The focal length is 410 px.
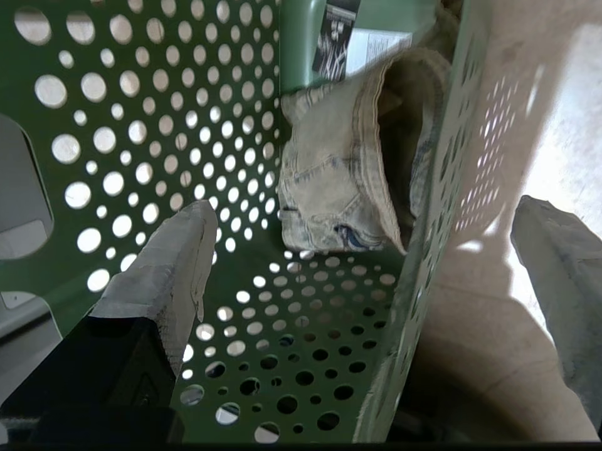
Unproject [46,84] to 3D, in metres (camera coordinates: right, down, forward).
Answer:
(-0.166, -0.093, 0.278)

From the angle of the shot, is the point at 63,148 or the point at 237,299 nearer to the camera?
the point at 63,148

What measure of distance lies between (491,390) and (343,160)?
0.402m

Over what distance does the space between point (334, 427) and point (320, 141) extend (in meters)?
0.242

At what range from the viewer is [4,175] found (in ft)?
2.617

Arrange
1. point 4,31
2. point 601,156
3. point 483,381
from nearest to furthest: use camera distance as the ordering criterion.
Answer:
point 4,31 < point 601,156 < point 483,381

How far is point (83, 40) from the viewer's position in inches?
11.37

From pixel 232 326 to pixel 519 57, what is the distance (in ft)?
1.285

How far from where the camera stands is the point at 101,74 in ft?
0.999

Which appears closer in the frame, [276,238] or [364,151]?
[364,151]

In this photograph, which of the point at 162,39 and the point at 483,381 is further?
the point at 483,381

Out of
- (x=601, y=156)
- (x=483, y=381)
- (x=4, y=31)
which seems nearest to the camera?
(x=4, y=31)

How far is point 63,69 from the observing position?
284 millimetres

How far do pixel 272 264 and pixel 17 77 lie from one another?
0.298 m

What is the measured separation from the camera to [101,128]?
1.036 ft

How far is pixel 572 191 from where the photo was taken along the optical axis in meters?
0.396

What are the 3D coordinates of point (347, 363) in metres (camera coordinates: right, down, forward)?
(0.043, 0.128, 0.374)

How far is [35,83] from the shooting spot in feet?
0.896

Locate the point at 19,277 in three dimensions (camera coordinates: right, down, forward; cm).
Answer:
(-19.8, 3.7, 30.1)

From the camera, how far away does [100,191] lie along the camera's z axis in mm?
330

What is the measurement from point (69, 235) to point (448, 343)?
17.84 inches

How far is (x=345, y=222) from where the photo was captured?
1.271ft

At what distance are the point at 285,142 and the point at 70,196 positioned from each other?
0.242 meters
